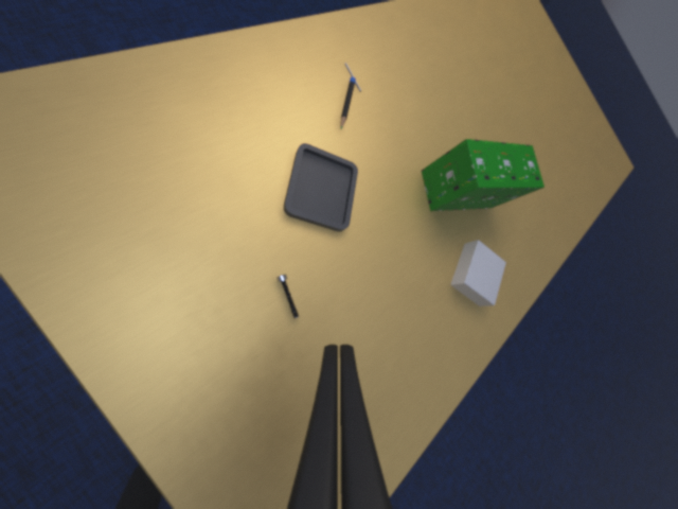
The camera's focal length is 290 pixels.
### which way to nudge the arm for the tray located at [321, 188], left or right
left

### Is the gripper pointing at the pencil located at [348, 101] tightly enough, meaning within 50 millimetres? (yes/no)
no

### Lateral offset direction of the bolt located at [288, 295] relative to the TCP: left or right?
left

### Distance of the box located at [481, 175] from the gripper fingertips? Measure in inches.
~13.6 inches

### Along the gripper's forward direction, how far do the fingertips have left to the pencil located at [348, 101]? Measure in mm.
~388 millimetres

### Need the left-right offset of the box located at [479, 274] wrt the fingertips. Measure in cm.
right by 21.7 centimetres

